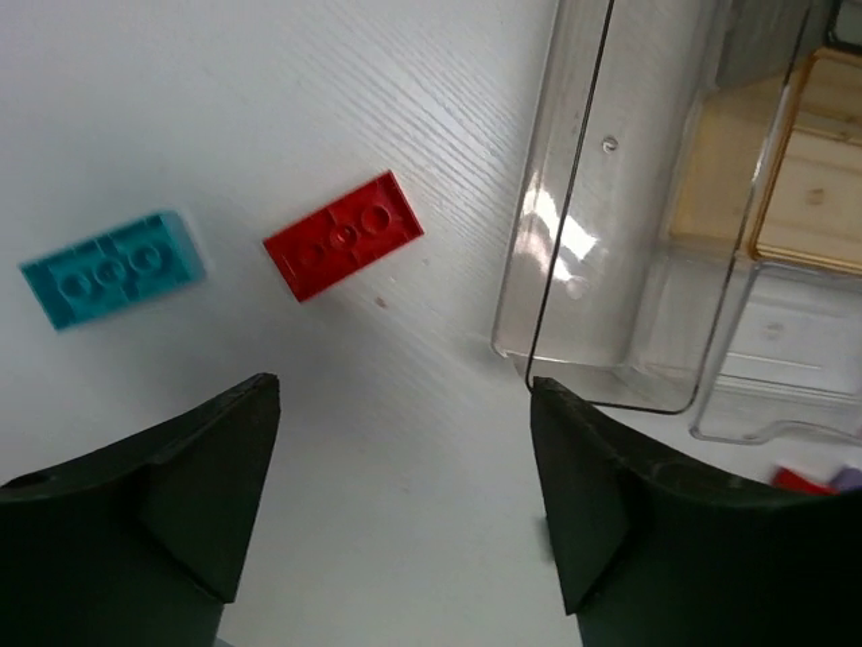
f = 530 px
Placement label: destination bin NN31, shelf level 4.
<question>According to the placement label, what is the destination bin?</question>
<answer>NN31</answer>
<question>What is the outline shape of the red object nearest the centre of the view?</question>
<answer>Rectangular</answer>
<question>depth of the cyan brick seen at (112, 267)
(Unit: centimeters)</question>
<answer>22.5</answer>
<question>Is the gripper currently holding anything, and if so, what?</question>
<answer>The gripper is not holding anything.</answer>
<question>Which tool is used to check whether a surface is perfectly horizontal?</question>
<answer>A spirit level</answer>
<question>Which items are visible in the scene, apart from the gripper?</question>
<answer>Toy bricks and clear plastic containers on a white surface</answer>
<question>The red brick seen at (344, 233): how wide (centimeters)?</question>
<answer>3.2</answer>
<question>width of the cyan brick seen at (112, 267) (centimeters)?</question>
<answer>3.2</answer>
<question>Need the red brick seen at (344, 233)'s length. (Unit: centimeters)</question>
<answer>6.5</answer>
